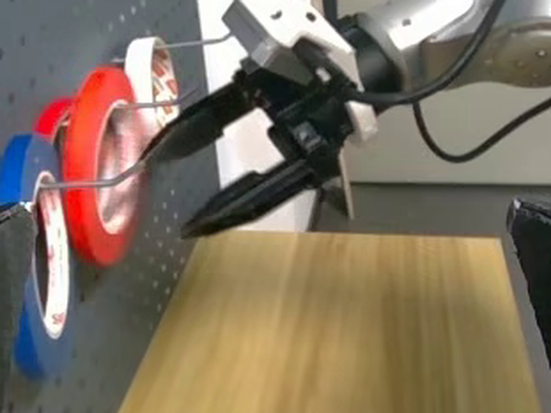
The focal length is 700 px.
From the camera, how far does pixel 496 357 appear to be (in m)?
0.528

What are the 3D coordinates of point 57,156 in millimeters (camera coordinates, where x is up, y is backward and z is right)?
(27, -377, -121)

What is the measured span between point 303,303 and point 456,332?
122 mm

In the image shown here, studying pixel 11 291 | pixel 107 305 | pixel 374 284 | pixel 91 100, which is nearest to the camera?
pixel 11 291

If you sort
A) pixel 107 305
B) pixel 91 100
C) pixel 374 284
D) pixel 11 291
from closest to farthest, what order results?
pixel 11 291 → pixel 91 100 → pixel 107 305 → pixel 374 284

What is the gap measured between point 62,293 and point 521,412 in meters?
0.307

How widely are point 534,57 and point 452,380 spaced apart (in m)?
0.231

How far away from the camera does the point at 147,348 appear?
0.554 m

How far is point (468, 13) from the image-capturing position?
41.0 centimetres

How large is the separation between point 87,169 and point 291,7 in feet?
0.471

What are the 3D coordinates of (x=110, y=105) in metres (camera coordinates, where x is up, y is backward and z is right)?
(0.061, -0.415, -0.100)

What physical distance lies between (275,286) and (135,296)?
0.440ft

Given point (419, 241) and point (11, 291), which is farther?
point (419, 241)

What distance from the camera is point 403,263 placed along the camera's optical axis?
25.10 inches

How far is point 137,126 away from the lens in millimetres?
471

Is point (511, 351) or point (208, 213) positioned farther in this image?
point (511, 351)

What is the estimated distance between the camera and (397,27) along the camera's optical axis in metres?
0.412

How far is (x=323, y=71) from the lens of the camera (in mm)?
378

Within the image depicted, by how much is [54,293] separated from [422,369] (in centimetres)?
27.6

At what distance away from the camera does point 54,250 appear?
0.368 metres

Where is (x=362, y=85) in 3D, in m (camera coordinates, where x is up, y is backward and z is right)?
(0.069, -0.402, 0.049)

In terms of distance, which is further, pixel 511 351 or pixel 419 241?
pixel 419 241

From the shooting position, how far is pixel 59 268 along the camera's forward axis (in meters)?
0.377
